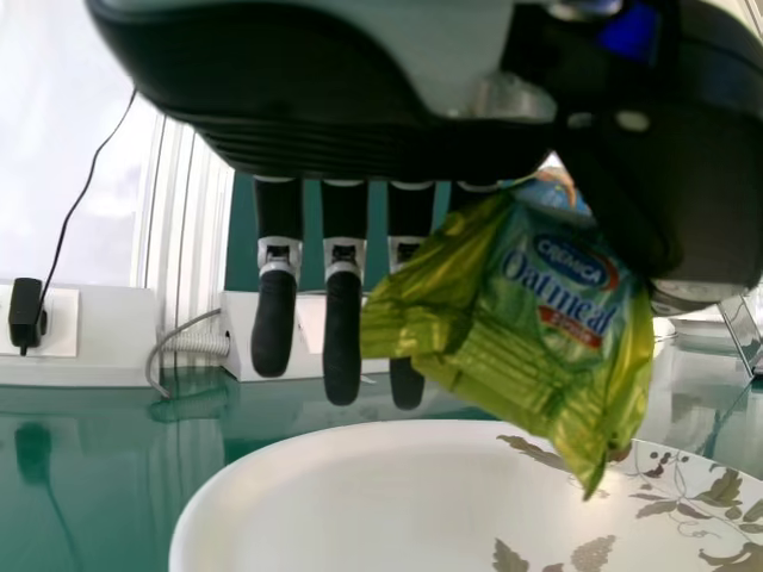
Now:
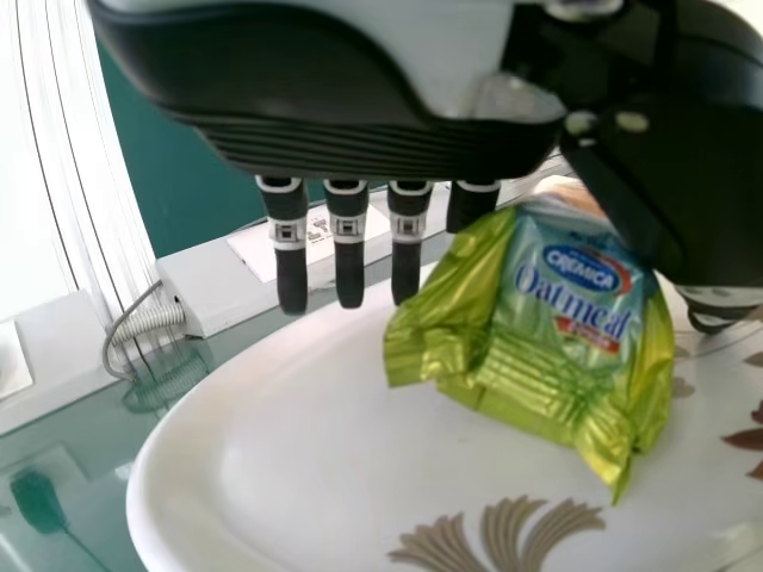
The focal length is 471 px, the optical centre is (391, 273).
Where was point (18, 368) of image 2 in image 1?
[68, 336]
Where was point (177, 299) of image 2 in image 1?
[227, 334]
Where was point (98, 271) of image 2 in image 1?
[169, 277]
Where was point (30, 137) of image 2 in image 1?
[155, 132]
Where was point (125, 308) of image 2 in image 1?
[180, 322]
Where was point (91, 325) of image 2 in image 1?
[145, 326]
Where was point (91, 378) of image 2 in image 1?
[129, 375]
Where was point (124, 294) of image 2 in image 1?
[183, 309]
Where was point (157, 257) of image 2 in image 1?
[226, 289]
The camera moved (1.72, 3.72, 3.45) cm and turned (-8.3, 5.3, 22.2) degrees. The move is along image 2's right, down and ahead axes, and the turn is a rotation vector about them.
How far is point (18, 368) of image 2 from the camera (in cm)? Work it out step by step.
Same point in image 1: (68, 336)
Lens distortion: too large to triangulate
Estimated depth ≈ 28.2 cm
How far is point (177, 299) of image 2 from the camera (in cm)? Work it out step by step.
Same point in image 1: (227, 334)
Lens distortion: too large to triangulate
Estimated depth ≈ 39.2 cm
